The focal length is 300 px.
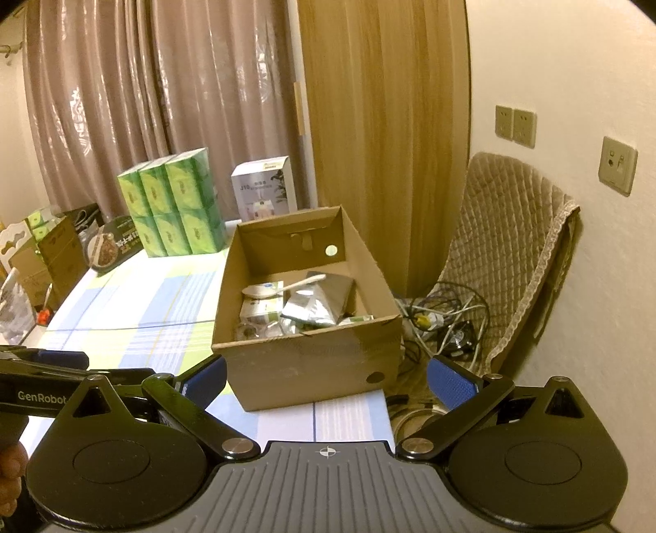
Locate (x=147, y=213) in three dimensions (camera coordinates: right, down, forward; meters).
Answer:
(-0.470, -0.186, 0.698)

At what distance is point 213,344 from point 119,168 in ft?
5.642

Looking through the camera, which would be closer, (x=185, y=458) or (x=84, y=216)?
(x=185, y=458)

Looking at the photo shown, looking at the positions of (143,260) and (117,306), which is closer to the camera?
(117,306)

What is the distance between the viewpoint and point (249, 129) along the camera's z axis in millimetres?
1457

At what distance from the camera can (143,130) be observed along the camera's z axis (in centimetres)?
132.3

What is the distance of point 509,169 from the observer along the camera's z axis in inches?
24.38

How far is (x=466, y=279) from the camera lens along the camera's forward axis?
86.2cm

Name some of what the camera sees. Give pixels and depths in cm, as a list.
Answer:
- silver pouch (318, 304): 45.7 cm
- white spoon (260, 292): 54.4 cm

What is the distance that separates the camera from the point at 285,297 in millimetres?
541

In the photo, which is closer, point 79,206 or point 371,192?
point 371,192

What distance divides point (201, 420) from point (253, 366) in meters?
0.281

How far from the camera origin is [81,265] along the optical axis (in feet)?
4.271

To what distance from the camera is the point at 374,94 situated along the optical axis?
0.738 m

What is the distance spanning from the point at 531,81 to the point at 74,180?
2.355 m

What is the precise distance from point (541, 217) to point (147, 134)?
178.0 centimetres

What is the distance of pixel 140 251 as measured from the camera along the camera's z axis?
82.6cm

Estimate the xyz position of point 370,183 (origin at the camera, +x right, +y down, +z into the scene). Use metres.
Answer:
(0.135, -0.305, 0.898)
